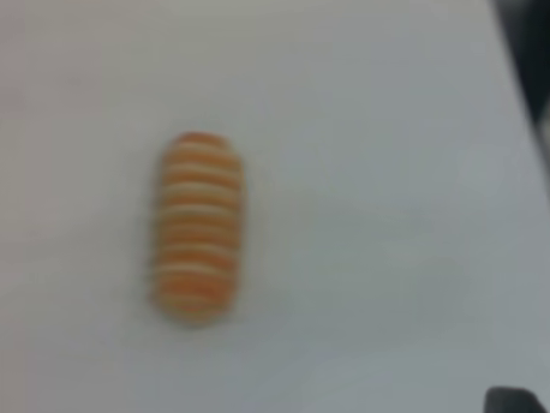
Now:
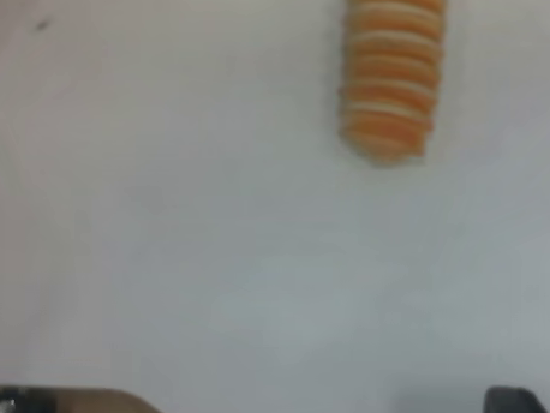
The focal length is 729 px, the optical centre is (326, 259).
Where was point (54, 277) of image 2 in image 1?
out of view
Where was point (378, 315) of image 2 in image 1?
out of view
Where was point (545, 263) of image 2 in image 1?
[357, 402]
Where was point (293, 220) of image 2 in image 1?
[108, 384]
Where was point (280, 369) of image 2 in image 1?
out of view
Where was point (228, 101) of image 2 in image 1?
[43, 279]
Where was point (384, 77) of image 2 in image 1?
[189, 242]
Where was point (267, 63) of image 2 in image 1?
[82, 244]
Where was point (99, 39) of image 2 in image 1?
out of view
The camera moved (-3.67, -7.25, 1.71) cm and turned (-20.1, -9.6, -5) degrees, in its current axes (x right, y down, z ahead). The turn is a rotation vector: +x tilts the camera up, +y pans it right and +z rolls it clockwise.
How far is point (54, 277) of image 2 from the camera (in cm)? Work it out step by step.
Match in image 1: out of view, so can't triangulate
Depth ≈ 46.4 cm
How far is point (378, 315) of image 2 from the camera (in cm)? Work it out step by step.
Match in image 1: out of view, so can't triangulate
Depth ≈ 45.6 cm
